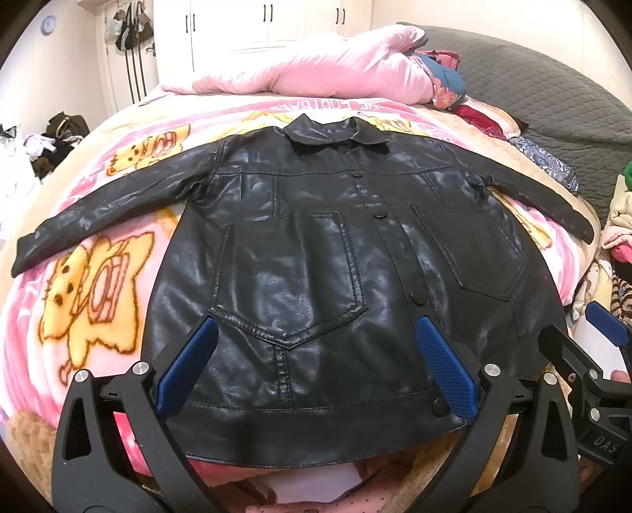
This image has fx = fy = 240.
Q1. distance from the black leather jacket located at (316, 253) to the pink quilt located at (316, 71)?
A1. 82.6 cm

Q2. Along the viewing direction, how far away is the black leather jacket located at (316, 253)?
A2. 22.4 cm

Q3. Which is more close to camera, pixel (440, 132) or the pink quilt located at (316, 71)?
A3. pixel (440, 132)

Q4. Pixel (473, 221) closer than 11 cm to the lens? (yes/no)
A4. no

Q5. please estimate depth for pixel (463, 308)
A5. 18.8 cm

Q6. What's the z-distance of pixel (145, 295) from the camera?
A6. 19.1 cm

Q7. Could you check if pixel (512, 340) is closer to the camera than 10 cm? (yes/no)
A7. no

